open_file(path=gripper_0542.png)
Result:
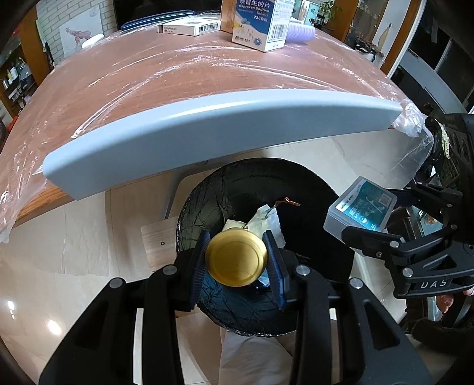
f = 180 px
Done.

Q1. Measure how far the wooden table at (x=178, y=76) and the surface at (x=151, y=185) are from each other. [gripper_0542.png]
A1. About 0.890 m.

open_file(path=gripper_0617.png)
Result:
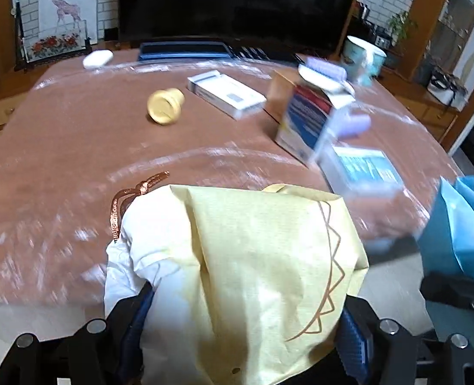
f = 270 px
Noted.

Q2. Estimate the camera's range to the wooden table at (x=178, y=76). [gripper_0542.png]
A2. It's about 0.113 m away.

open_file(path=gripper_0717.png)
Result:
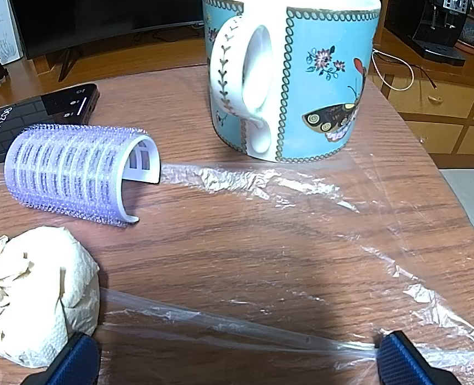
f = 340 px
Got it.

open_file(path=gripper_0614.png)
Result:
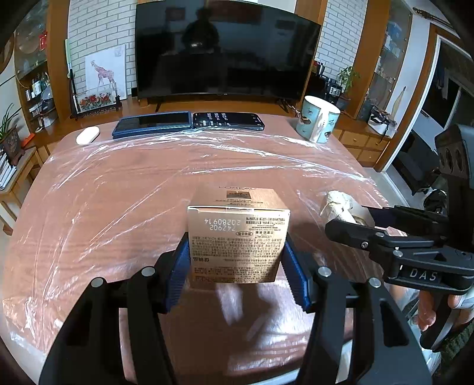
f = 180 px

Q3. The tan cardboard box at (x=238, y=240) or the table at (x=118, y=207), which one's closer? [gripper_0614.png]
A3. The tan cardboard box is closest.

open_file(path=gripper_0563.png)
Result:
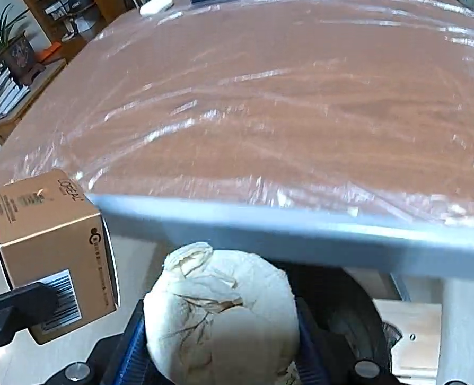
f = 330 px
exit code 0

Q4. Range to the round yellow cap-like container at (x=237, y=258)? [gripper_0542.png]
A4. Somewhere near 0.094 m.

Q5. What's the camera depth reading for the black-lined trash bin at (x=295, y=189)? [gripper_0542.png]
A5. Maybe 0.271 m.

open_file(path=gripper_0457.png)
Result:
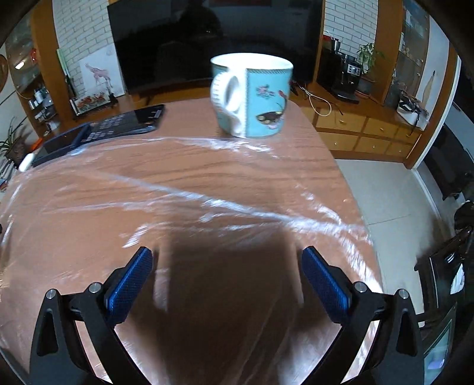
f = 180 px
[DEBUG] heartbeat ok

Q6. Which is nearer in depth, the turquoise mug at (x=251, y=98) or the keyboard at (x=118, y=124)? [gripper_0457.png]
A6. The closer one is the turquoise mug.

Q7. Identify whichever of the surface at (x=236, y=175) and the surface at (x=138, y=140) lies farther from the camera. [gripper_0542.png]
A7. The more distant is the surface at (x=236, y=175).

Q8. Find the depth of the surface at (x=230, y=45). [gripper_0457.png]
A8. I'd say 0.760 m.

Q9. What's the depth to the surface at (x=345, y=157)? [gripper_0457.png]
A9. I'd say 1.294 m.

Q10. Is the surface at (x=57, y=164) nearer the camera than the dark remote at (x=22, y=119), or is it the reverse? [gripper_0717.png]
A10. Going with the surface at (x=57, y=164).

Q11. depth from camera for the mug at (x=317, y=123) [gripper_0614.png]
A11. 0.320 m.

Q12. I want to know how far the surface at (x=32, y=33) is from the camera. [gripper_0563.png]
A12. 1.593 m.

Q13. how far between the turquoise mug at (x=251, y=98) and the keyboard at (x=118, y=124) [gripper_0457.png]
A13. The distance is about 0.200 m.

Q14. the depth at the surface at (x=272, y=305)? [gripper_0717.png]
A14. Looks like 0.115 m.

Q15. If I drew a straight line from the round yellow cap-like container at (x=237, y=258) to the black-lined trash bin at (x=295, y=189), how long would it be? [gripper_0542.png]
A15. About 0.204 m, straight-line.

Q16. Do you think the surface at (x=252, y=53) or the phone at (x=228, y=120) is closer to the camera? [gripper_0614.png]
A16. Closer: the phone at (x=228, y=120)

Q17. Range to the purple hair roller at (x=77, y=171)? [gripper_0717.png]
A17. Around 0.125 m.

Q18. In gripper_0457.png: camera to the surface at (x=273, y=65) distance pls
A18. The depth is 0.160 m.

